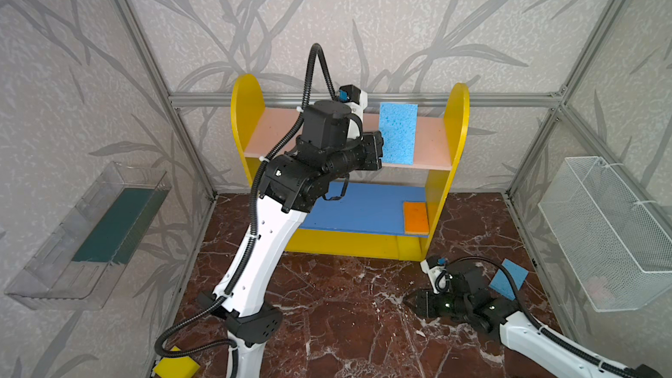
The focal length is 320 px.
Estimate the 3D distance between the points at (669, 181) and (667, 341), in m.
0.343
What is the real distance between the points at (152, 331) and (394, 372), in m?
0.698
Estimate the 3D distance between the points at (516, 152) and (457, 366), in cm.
77.6
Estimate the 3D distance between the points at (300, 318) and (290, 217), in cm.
55.1
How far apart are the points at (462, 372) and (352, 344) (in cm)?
29.4
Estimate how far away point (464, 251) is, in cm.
107.0
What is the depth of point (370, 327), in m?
0.901
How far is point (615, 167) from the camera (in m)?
0.779
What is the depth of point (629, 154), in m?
0.774
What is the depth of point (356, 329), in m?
0.898
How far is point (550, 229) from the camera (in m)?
0.875
